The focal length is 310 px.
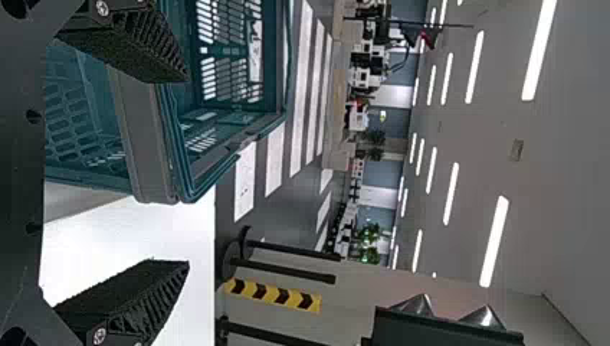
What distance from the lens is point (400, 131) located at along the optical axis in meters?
13.633

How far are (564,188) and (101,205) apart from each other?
338.1cm

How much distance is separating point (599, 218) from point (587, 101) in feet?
3.181

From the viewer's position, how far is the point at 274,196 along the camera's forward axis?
3.617m

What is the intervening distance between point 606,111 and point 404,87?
11629mm

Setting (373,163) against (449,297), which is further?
(373,163)

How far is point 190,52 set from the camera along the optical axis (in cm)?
49.7

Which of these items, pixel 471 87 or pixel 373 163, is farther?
pixel 373 163

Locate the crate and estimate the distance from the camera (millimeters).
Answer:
[151,144], 227 millimeters

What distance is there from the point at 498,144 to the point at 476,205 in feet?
3.298

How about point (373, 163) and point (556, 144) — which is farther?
point (373, 163)

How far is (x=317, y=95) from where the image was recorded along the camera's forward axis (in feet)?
17.521

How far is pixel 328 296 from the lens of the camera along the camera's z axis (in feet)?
8.299

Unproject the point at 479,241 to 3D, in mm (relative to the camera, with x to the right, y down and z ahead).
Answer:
(2459, 984, 4365)

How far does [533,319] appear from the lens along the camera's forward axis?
2394mm

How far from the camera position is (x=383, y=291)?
8.653 ft

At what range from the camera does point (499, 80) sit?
443.7 cm

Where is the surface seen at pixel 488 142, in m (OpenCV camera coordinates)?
(2.697, -0.436, 4.563)
